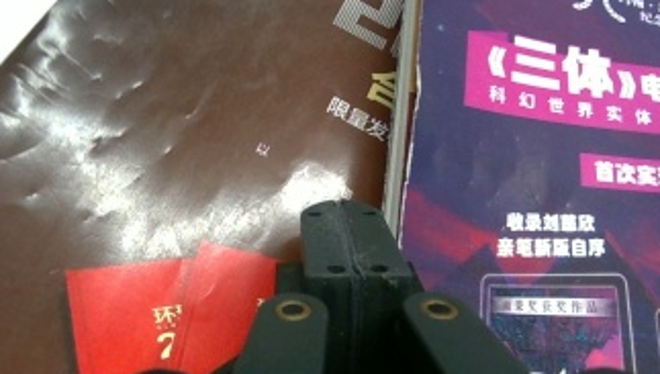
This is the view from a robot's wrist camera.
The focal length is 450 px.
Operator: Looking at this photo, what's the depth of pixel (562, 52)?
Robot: Somewhere near 13.4 cm.
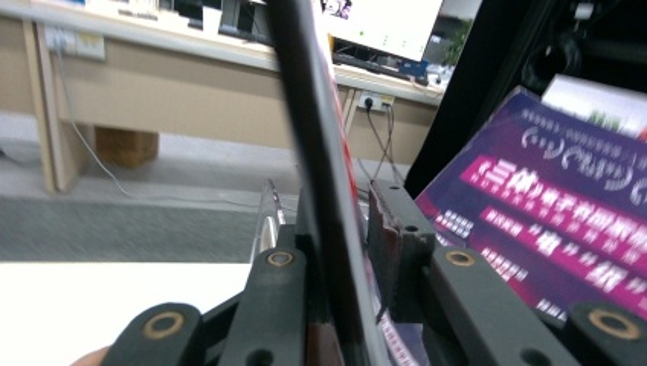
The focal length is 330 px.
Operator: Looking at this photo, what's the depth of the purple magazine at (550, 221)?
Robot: Somewhere near 20.7 cm.
